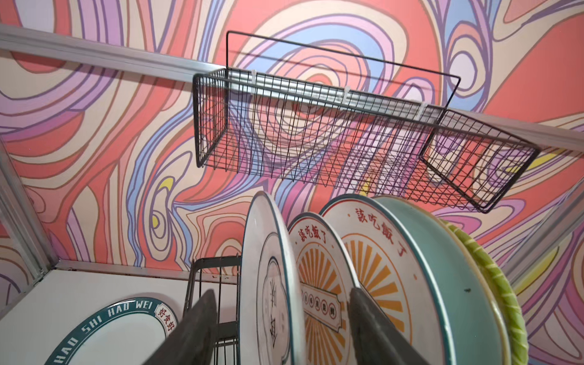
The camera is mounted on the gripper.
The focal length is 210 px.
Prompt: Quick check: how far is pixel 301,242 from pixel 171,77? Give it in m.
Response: Approximately 0.302 metres.

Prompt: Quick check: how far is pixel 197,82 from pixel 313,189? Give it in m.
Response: Approximately 0.336 metres.

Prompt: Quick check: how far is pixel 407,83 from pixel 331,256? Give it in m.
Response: Approximately 0.352 metres.

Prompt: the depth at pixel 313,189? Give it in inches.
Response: Maybe 18.6 inches.

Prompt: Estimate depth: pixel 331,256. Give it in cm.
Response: Estimated at 18.7 centimetres.

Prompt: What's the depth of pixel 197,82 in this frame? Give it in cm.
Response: Roughly 18.0 centimetres from the viewpoint.

